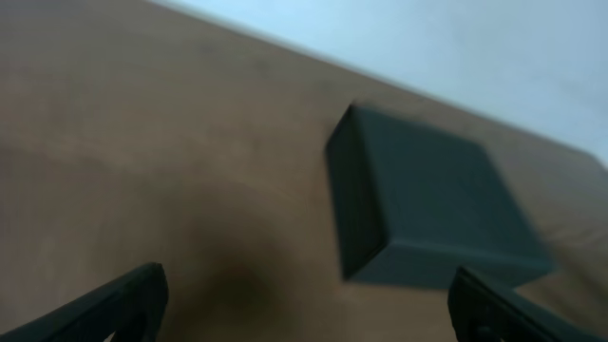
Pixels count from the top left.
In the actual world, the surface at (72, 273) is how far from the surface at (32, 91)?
7.5 inches
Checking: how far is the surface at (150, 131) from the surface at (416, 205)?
10.6 inches
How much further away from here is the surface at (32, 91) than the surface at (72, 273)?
3.0 inches
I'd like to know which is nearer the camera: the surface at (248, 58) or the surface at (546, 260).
the surface at (546, 260)
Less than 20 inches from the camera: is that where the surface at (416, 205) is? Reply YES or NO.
YES
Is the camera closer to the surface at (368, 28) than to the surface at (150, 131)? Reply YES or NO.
NO
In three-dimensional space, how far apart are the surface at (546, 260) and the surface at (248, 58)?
17.9 inches
